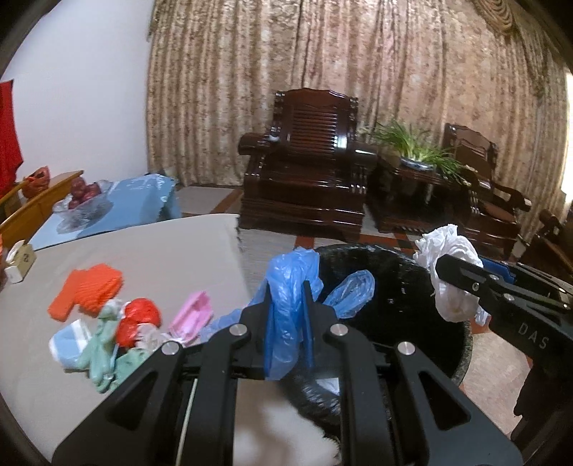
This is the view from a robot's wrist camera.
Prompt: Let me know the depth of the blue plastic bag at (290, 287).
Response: Seen from the camera, the blue plastic bag at (290, 287) lies at a depth of 0.10 metres.

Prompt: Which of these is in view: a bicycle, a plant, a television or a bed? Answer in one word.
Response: Plant

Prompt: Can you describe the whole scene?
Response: Black robot grippers are working in a room beside a pale table with several crumpled, colourful items on it. A round black bin stands next to the table, and crumpled blue and white items are near the grippers. Dark wooden chairs, a green potted plant and patterned curtains are in the background.

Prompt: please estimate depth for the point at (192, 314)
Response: The camera is separated from the point at (192, 314) by 0.27 metres.

